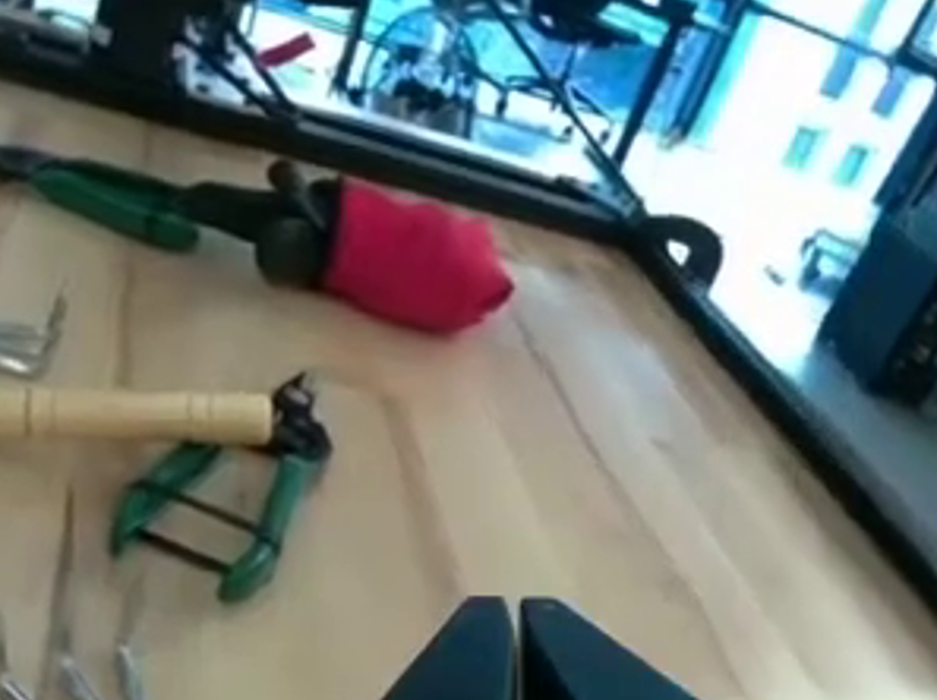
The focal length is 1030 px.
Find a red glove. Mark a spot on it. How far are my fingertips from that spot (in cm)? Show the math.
Where the fingertips would meet: pixel (536, 649), depth: about 10.9 cm
Red glove: pixel (418, 272), depth: about 50.0 cm
Forward = object depth - fingertip depth = 50.0 - 10.9 = 39.1 cm
Right of the fingertips: about -2.0 cm
Down from the fingertips: about -11.7 cm
Straight-line distance = sqrt(forward^2 + right^2 + down^2) = sqrt(39.1^2 + (-2.0)^2 + (-11.7)^2) = 40.9 cm
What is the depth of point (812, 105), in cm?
426.4
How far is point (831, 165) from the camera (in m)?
4.327
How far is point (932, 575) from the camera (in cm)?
46.2
